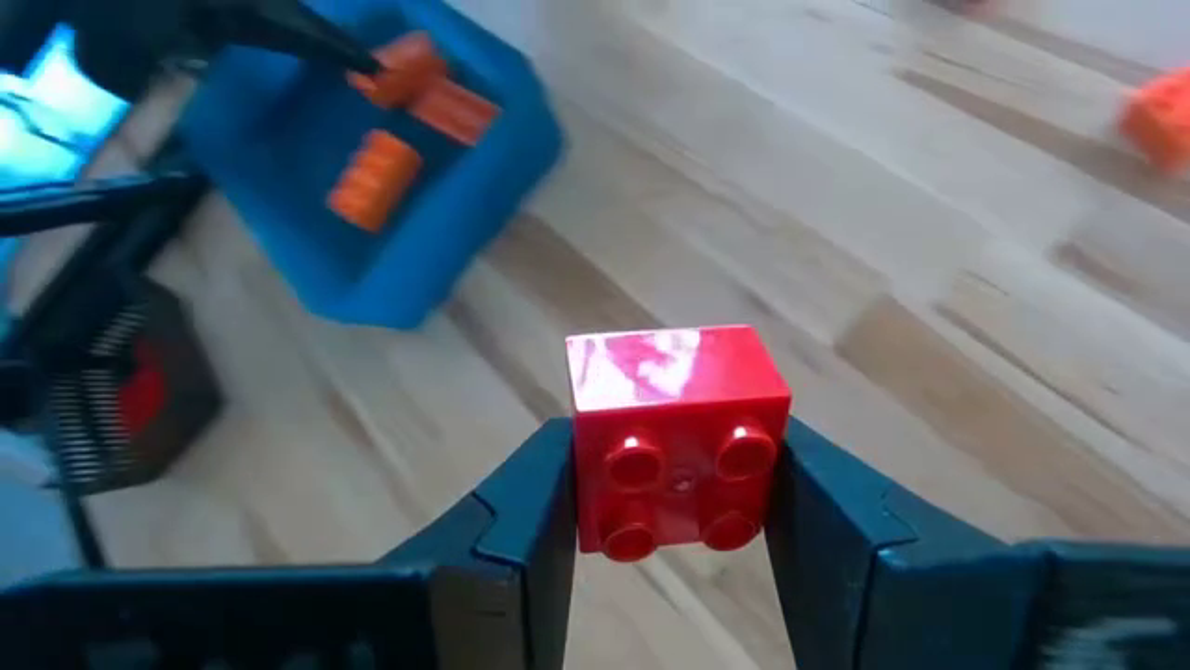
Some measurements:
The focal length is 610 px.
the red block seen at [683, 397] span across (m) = 0.031
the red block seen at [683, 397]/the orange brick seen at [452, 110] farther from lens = orange brick
